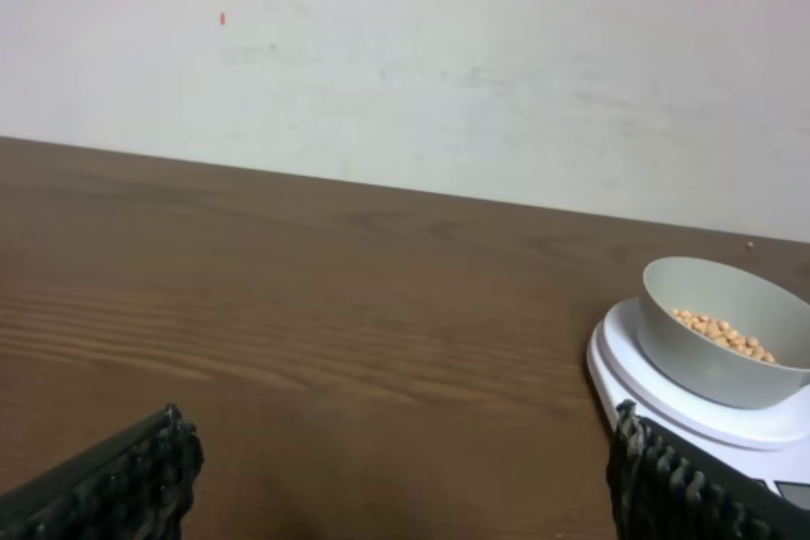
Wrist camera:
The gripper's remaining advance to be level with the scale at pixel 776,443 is 146 mm.
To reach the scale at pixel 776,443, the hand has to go right.
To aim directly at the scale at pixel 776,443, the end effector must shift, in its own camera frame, down.
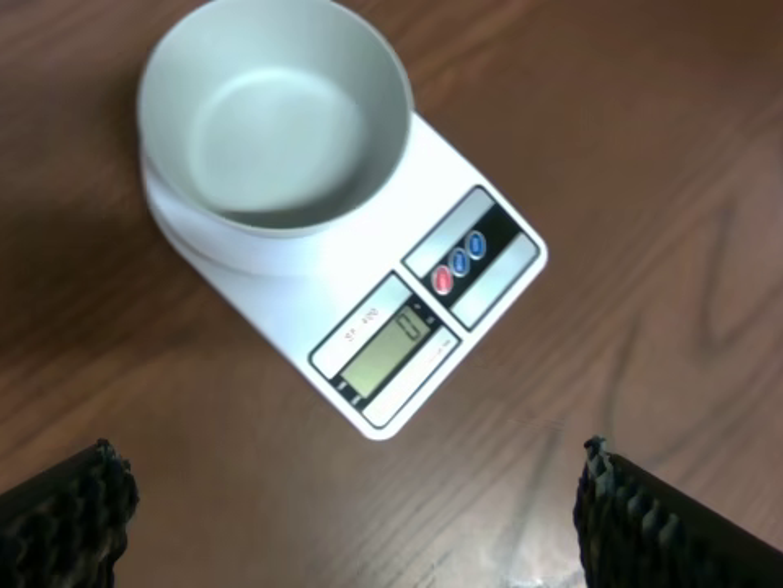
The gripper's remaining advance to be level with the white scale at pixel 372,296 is 184 mm.
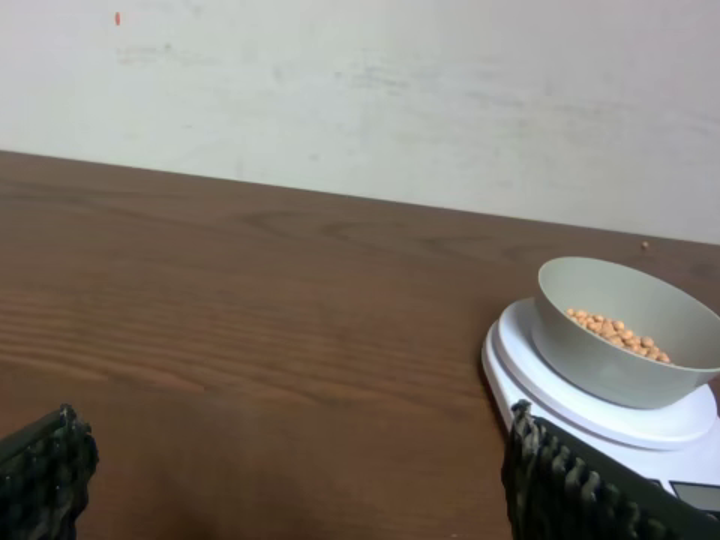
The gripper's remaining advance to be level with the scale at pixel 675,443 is 146 mm.
